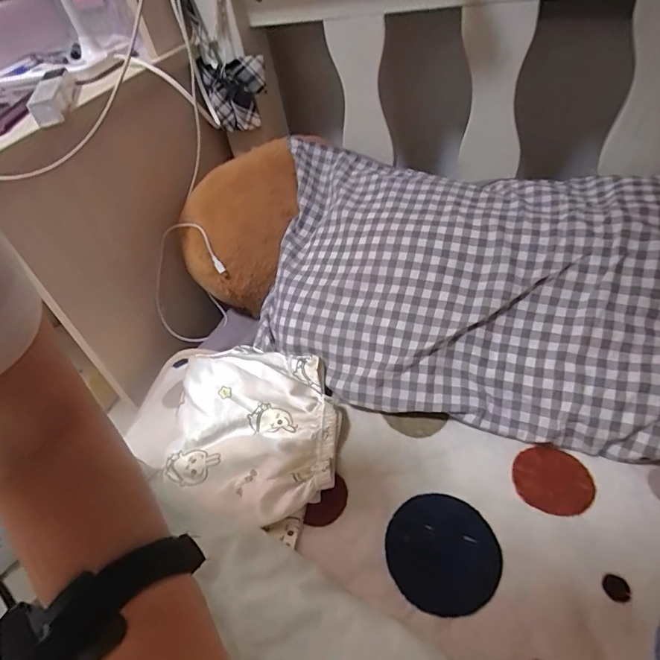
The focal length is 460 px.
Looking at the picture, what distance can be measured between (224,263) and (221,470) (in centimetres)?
29.1

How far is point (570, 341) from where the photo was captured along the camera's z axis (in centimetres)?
50.3

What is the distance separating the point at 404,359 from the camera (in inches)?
21.42

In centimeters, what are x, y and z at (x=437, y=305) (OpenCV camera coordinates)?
(12.9, -3.0, 55.2)

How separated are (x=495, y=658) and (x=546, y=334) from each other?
319mm

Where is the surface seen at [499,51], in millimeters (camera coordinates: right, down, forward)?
(217, -357, 592)

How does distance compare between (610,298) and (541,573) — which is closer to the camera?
(541,573)

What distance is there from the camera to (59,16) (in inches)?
36.05

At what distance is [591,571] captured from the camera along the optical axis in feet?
1.376

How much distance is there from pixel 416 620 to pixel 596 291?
38.7 centimetres

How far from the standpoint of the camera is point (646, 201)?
548mm

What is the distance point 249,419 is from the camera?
583 millimetres

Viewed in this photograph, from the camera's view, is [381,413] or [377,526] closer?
[377,526]

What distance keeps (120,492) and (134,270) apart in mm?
523

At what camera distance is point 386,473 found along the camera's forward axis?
518mm

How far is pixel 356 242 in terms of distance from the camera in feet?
2.026

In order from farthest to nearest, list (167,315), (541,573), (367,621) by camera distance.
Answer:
(167,315) → (541,573) → (367,621)

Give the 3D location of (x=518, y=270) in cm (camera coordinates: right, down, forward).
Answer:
(22.1, -6.9, 54.0)

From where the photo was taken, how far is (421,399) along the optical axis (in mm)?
545

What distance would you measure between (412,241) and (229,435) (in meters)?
0.334

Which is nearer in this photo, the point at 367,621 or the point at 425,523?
the point at 367,621

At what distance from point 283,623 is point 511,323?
387 mm

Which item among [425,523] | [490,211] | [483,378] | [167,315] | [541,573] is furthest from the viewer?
[167,315]
